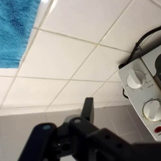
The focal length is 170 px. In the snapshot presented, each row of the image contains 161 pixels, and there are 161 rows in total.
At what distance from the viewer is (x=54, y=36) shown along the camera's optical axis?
27.0cm

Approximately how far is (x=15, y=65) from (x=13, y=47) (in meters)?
0.037

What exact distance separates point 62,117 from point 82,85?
0.402 ft

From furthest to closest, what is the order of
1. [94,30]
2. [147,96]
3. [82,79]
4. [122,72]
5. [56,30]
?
1. [82,79]
2. [122,72]
3. [147,96]
4. [94,30]
5. [56,30]

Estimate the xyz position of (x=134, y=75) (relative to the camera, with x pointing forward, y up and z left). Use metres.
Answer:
(0.333, 0.010, -0.107)

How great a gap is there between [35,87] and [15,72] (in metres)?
0.065

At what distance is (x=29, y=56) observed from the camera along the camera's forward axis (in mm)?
290

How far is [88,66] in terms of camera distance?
1.186 ft

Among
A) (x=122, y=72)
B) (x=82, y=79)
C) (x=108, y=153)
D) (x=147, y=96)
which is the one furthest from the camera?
(x=82, y=79)

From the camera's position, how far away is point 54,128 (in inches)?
4.40

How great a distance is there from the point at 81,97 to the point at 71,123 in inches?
14.08

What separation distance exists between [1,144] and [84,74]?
0.220 meters

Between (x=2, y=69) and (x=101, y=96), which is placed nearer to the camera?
(x=2, y=69)

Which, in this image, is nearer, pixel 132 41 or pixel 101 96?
pixel 132 41

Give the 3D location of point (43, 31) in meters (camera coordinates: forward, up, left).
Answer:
(0.257, 0.070, 0.051)

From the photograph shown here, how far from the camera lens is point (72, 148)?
4.67 inches

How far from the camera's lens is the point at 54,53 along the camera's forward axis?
0.301 meters

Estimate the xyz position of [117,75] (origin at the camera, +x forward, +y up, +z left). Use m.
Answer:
(0.438, 0.013, -0.095)

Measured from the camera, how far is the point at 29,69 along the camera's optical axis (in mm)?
315

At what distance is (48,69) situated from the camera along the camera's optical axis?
331 mm

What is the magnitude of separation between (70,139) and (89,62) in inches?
9.78

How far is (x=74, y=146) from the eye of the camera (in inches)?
4.67

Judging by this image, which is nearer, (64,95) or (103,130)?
(103,130)
